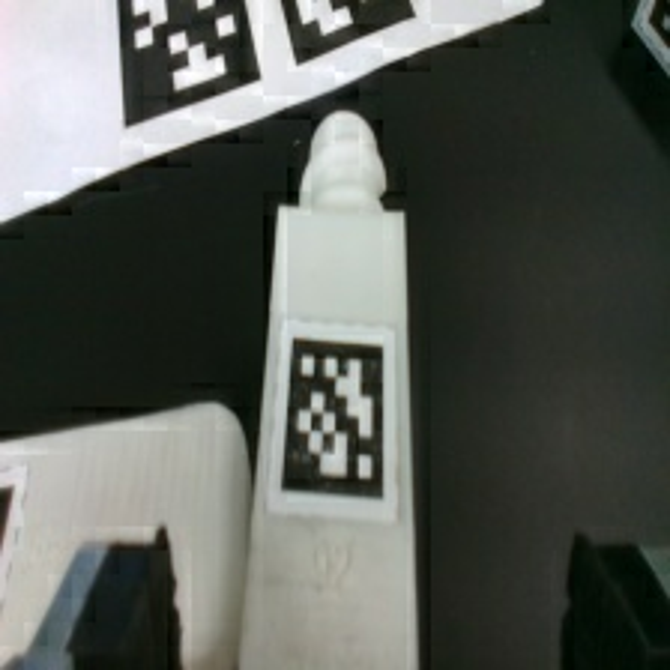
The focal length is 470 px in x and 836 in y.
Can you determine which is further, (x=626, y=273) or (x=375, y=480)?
(x=626, y=273)

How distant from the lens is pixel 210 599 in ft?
0.31

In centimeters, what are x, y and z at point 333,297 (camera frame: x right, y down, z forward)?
(-0.1, -0.4, 10.4)

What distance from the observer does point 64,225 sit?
0.491ft

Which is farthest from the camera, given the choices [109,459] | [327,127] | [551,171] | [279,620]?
[551,171]

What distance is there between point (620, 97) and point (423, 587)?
12.6 cm

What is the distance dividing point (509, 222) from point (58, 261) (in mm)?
140

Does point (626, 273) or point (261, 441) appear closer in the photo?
point (261, 441)

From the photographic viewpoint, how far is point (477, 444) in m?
0.12

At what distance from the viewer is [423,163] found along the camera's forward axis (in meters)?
0.16

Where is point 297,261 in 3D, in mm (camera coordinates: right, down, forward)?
(-10, -9, 107)

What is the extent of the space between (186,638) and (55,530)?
32 millimetres

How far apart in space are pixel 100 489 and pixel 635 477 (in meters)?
0.13

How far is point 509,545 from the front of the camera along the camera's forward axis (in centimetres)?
11.6

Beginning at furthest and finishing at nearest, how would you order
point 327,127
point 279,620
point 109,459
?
point 327,127, point 109,459, point 279,620

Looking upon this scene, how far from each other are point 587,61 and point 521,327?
7.7 centimetres

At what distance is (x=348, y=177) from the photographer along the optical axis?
0.12 metres

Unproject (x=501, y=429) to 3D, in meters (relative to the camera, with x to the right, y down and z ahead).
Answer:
(0.043, 0.015, 0.126)

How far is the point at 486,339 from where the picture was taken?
0.14m

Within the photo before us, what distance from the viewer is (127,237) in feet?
0.48

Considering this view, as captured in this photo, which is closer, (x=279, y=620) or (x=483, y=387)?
(x=279, y=620)

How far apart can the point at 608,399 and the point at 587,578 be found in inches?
2.43

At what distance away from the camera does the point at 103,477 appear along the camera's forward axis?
10.2cm
